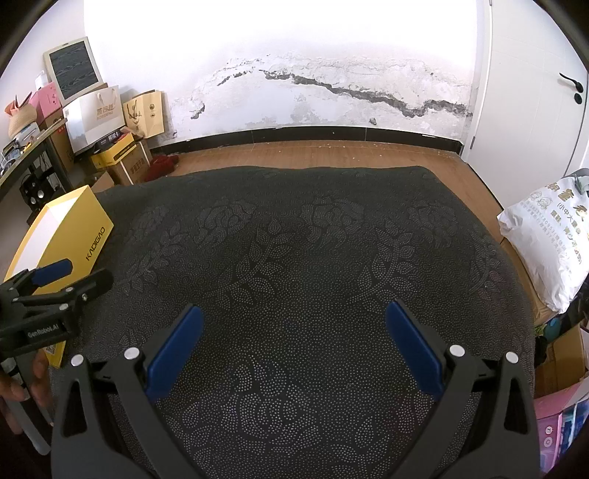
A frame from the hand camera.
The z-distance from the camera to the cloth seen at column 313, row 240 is 29.0 cm.
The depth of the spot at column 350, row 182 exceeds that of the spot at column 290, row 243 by 8.0 cm.
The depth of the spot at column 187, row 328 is 8.8 cm.
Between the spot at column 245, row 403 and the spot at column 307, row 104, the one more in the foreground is the spot at column 245, row 403.
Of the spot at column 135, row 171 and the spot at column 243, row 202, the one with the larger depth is the spot at column 135, row 171.
